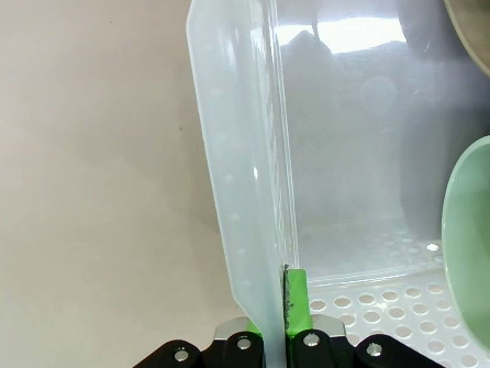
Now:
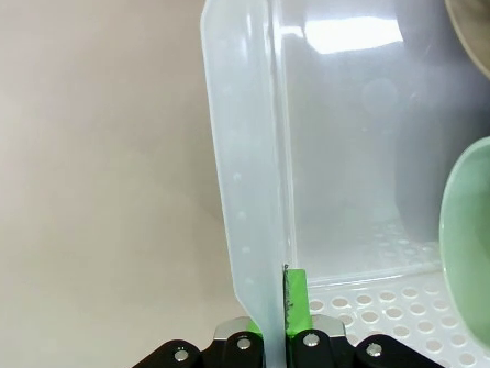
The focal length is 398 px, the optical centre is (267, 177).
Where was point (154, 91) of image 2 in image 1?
[60, 62]
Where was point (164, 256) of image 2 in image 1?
[84, 234]
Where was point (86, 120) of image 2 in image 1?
[2, 96]
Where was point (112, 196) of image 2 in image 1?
[30, 172]
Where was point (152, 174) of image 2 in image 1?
[64, 147]
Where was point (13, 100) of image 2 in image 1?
out of view
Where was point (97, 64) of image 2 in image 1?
[9, 38]
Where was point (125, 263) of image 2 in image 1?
[49, 242]
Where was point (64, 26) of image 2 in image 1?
out of view
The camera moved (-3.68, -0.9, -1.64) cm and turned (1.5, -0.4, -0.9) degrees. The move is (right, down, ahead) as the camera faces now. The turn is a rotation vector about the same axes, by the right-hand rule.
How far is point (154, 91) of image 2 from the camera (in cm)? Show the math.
Same point in image 1: (60, 62)
Lens distortion: too large to triangulate
Depth ≈ 16.8 cm
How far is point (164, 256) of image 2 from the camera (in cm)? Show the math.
Same point in image 1: (84, 234)
Lens distortion: too large to triangulate
Depth ≈ 19.9 cm
